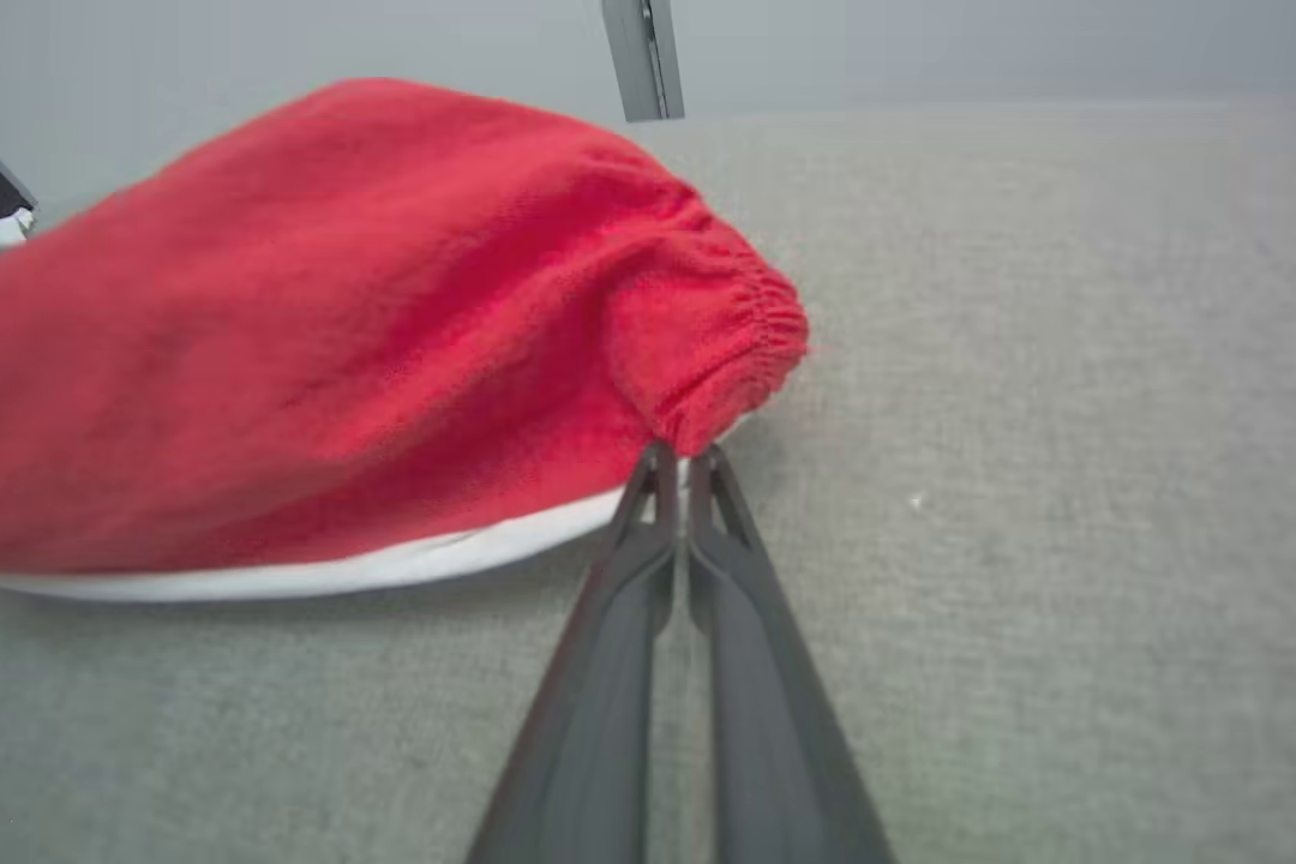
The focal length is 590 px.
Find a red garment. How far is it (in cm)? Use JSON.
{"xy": [352, 346], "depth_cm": 11.4}
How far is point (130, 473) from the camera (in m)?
0.114
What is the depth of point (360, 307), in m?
0.113
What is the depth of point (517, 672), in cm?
11.5
